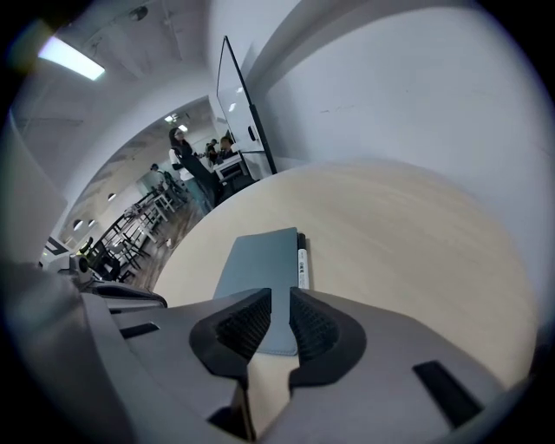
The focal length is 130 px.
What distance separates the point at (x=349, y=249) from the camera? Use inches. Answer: Around 8.3 inches.
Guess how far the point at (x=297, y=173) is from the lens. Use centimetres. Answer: Around 57.7 centimetres.
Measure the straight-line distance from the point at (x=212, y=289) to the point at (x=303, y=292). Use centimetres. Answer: Around 22.1 centimetres.
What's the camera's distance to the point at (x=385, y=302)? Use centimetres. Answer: Around 12.9 centimetres.
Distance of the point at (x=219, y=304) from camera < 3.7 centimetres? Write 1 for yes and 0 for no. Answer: 0
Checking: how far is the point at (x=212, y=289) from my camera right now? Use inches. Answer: Around 9.1 inches.
